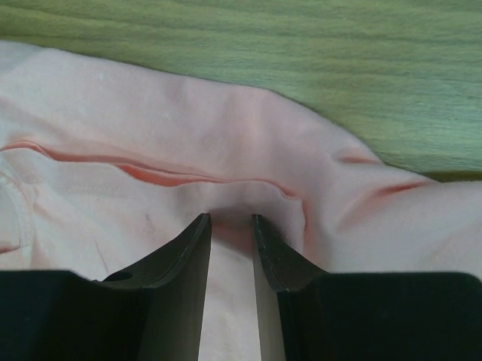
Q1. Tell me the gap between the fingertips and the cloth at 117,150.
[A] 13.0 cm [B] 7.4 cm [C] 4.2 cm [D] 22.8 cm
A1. B

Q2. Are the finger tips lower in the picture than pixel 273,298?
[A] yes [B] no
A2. B

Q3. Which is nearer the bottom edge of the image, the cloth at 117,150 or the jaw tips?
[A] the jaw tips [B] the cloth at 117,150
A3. A

